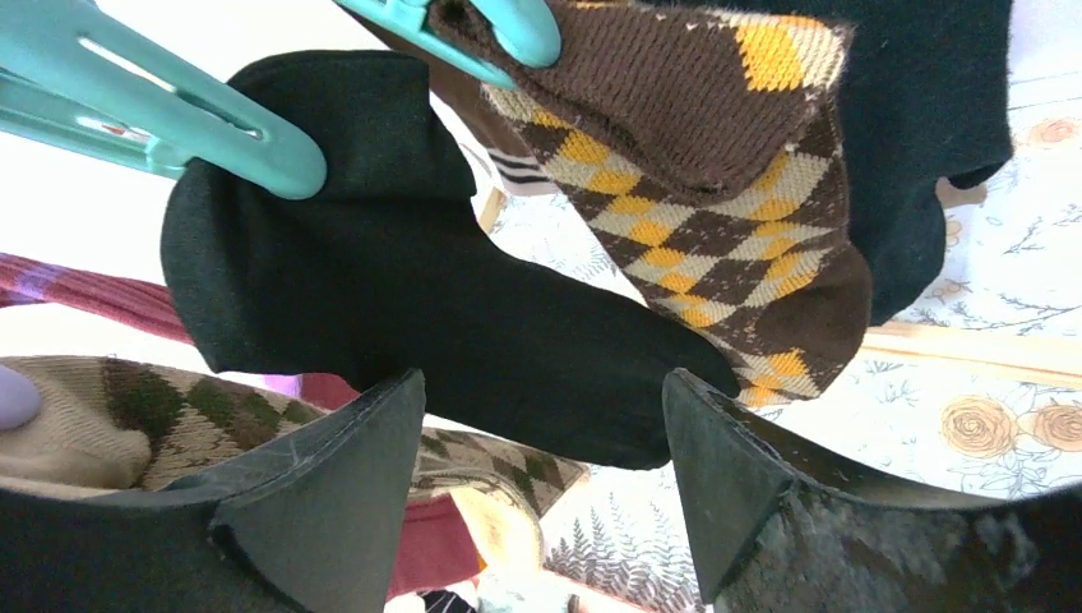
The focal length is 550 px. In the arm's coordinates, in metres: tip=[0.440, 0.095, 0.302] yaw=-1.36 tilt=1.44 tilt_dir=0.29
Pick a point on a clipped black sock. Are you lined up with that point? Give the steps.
Clipped black sock: at (383, 294)
Where the gripper would land, going straight down: (804, 532)
Offset right in the picture ≈ -0.019 m
Offset up in the picture ≈ 0.012 m
Picture right, in the arm's axes = (cos(yaw), sin(yaw)) = (cos(-1.36), sin(-1.36)) = (0.209, -0.978)
Picture up, in the arm's axes = (-sin(yaw), cos(yaw)) = (0.978, 0.209)
Move = offset right · picture right + offset up · picture up = -0.019 · (0.209, -0.978) + 0.012 · (0.978, 0.209) = (0.008, 0.021) m
Goal = tip + move = (0.440, 0.095) + (0.008, 0.021) = (0.448, 0.116) m
Distance to move = √(0.008² + 0.021²) = 0.022 m
Lined up (within 0.02 m)? 0.022 ≥ 0.02, so no
